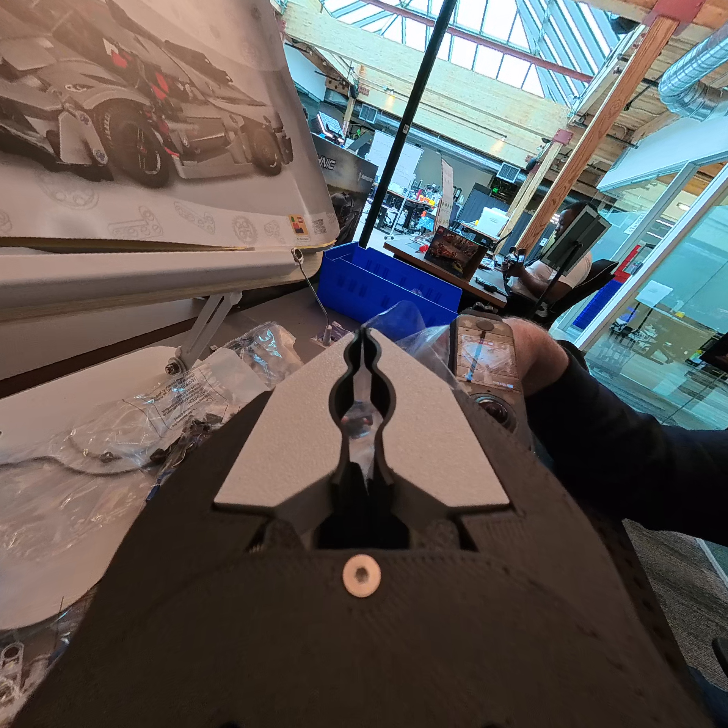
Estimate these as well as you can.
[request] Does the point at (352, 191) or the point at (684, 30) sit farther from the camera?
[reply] point at (684, 30)
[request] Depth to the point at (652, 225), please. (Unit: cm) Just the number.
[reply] 401.8
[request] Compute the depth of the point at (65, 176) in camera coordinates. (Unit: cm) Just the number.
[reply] 12.1
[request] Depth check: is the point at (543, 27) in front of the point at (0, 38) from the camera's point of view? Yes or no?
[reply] no
